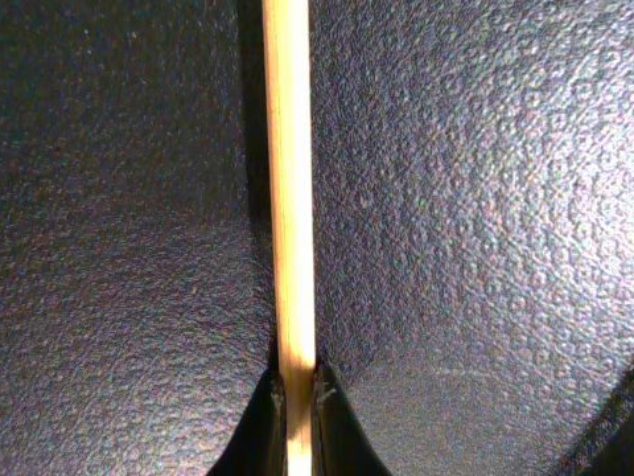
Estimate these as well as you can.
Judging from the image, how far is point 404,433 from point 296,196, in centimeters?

6.3

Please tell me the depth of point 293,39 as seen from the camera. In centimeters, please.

7.3

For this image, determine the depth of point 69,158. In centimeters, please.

8.1

